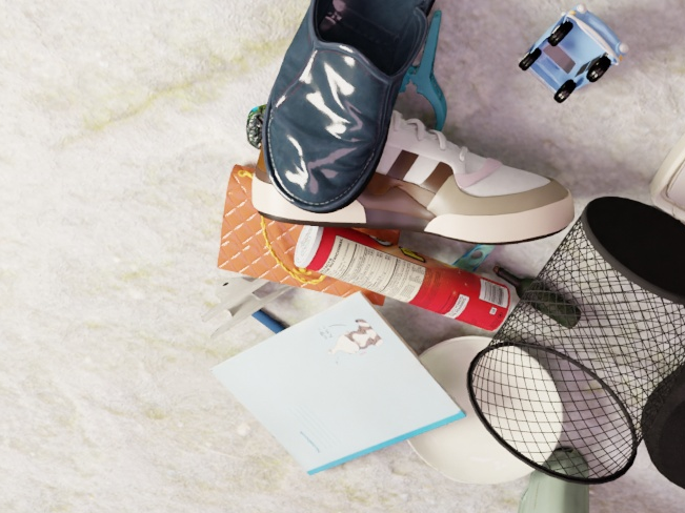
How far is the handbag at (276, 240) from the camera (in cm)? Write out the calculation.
Opposite edges: (235, 165), (349, 296)
Actual size across the view ~ 17.4 cm
Size in the image = sqrt((349 - 235)**2 + (296 - 165)**2) = 174 px
Focal length ~ 970 px
Depth = focal length * actual size / size in the image = 970 * 17.4 / 174 = 97.0 cm
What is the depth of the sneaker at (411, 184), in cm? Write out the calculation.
Opposite edges: (259, 164), (574, 200)
Actual size across the view ~ 28.8 cm
Size in the image = sqrt((574 - 259)**2 + (200 - 164)**2) = 317 px
Depth = focal length * actual size / size in the image = 970 * 28.8 / 317 = 88.1 cm
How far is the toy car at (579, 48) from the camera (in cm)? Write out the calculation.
Opposite edges: (605, 23), (546, 85)
Actual size across the view ~ 7.3 cm
Size in the image = sqrt((605 - 546)**2 + (85 - 23)**2) = 86 px
Depth = focal length * actual size / size in the image = 970 * 7.3 / 86 = 82.3 cm
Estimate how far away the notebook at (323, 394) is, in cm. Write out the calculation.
Opposite edges: (213, 369), (463, 417)
Actual size across the view ~ 27.8 cm
Size in the image = sqrt((463 - 213)**2 + (417 - 369)**2) = 255 px
Depth = focal length * actual size / size in the image = 970 * 27.8 / 255 = 105.7 cm
